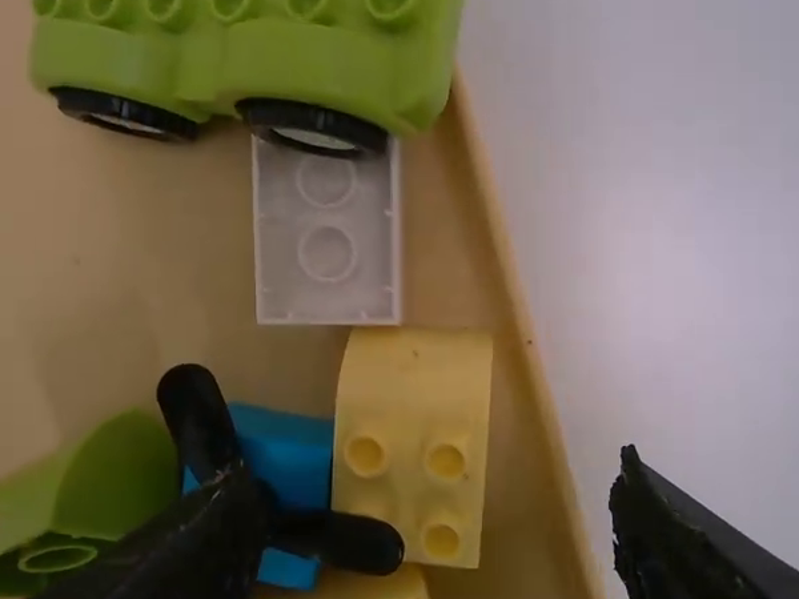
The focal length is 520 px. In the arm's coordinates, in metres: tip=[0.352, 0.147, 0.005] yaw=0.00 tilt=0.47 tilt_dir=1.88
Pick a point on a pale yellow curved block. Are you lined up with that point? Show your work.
Pale yellow curved block: pixel (418, 409)
Going straight down, the gripper lands at: (438, 474)
Offset right in the picture ~ -0.005 m
Offset up in the picture ~ 0.013 m
Picture right, in the arm's axes = (cos(yaw), sin(yaw)) = (cos(0.00), sin(0.00)) = (1.000, 0.000)
Picture up, in the arm's axes = (-sin(yaw), cos(yaw)) = (0.000, 1.000)
Move = offset right * picture right + offset up * picture up = -0.005 * (1.000, 0.000) + 0.013 * (0.000, 1.000) = (-0.005, 0.013) m
Target = tip + move = (0.352, 0.147) + (-0.005, 0.013) = (0.347, 0.160) m
Distance to move = sqrt((-0.005)**2 + 0.013**2) = 0.014 m
Lined up (within 0.02 m)? 0.014 < 0.02, so yes
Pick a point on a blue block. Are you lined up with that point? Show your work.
Blue block: pixel (296, 458)
Going straight down, the gripper lands at: (438, 474)
Offset right in the picture ~ -0.027 m
Offset up in the picture ~ 0.004 m
Picture right, in the arm's axes = (cos(yaw), sin(yaw)) = (cos(0.00), sin(0.00)) = (1.000, 0.000)
Picture up, in the arm's axes = (-sin(yaw), cos(yaw)) = (0.000, 1.000)
Move = offset right * picture right + offset up * picture up = -0.027 * (1.000, 0.000) + 0.004 * (0.000, 1.000) = (-0.027, 0.004) m
Target = tip + move = (0.352, 0.147) + (-0.027, 0.004) = (0.325, 0.151) m
Distance to move = sqrt((-0.027)**2 + 0.004**2) = 0.027 m
Lined up (within 0.02 m)? 0.027 >= 0.02, so no
